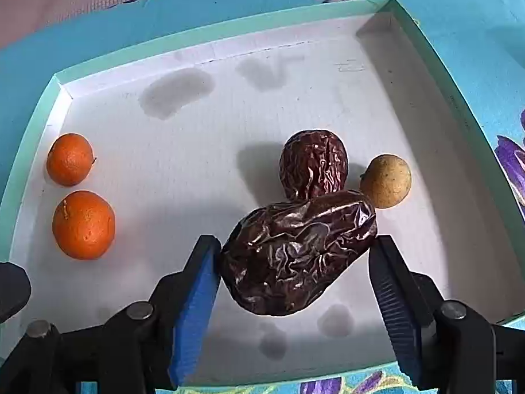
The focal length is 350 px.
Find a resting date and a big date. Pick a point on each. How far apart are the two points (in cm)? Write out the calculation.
Resting date: at (314, 163), depth: about 16.6 cm
Big date: at (300, 252), depth: about 10.6 cm
Difference across the image: about 2.7 cm
Depth difference = 16.6 - 10.6 = 6.0 cm
Straight-line distance = sqrt(difference across the image^2 + depth difference^2) = sqrt(2.7^2 + 6.0^2) = 6.6 cm
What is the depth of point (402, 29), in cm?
23.9
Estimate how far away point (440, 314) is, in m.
0.075
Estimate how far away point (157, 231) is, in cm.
18.5
